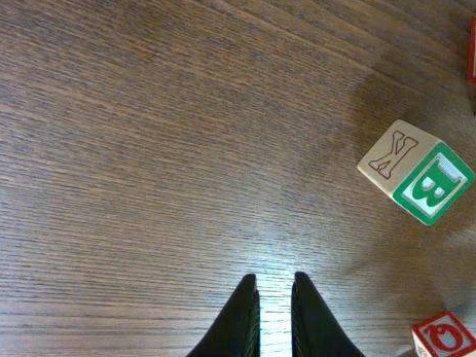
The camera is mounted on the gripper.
Compute the lateral displacement of the red-edged block near (443, 337) from the center of the fingertips. A rough figure will do.
For the red-edged block near (443, 337): 11 centimeters to the right.
How far ahead of your fingertips is the red-edged block near (443, 337), counting only the way the gripper faces? A rough figure will do.
8 centimeters ahead.
How much higher or lower than the tool line is the red-edged block near (443, 337), as seen by the wrist camera? A rough figure will do.
Just 12 centimeters down.
